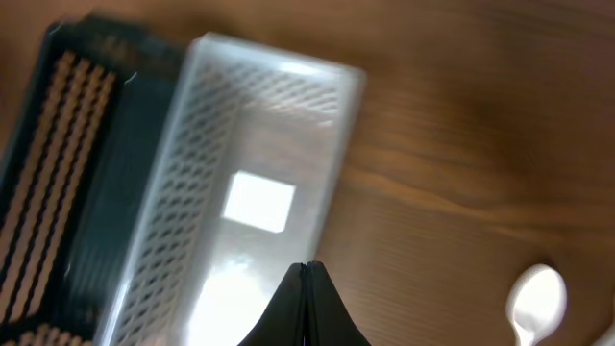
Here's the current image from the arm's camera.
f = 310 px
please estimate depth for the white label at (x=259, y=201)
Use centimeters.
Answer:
30.1 centimeters
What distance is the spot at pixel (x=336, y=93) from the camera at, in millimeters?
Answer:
300 millimeters
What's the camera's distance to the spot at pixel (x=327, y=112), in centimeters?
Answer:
30.0 centimeters
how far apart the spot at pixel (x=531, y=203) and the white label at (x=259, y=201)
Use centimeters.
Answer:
24.6 centimeters
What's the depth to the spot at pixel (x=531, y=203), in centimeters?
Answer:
27.5 centimeters
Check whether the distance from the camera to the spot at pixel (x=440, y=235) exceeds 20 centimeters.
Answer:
yes
